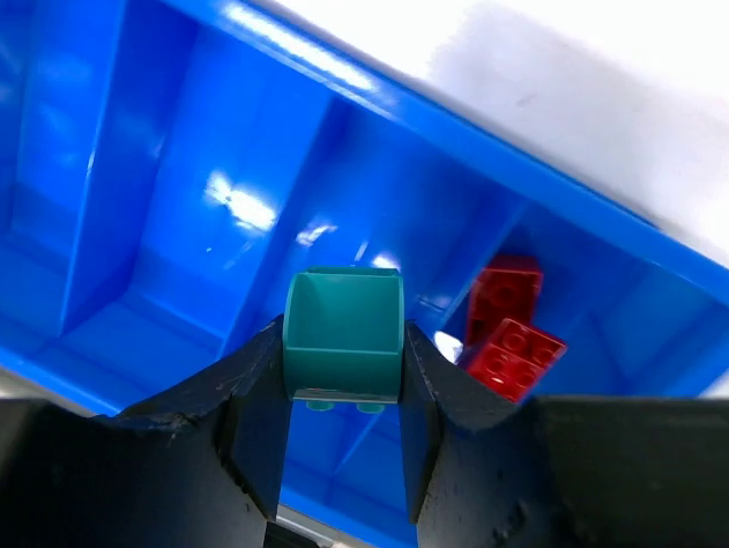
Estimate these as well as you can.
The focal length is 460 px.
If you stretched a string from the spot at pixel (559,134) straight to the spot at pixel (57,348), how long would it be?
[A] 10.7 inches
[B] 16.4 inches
[A] 10.7 inches
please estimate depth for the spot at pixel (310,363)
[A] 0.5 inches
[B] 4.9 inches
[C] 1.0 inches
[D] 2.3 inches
[B] 4.9 inches
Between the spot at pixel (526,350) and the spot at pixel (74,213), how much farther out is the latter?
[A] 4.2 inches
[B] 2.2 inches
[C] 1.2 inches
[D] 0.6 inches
[B] 2.2 inches
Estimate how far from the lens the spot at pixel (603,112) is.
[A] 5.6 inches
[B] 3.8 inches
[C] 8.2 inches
[C] 8.2 inches
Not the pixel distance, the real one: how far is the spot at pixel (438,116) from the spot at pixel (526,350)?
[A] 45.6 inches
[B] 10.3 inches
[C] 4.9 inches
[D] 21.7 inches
[C] 4.9 inches
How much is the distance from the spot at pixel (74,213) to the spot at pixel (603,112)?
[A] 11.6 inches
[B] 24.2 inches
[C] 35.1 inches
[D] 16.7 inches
[A] 11.6 inches
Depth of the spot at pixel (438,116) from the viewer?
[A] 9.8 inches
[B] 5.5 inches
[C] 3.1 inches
[B] 5.5 inches
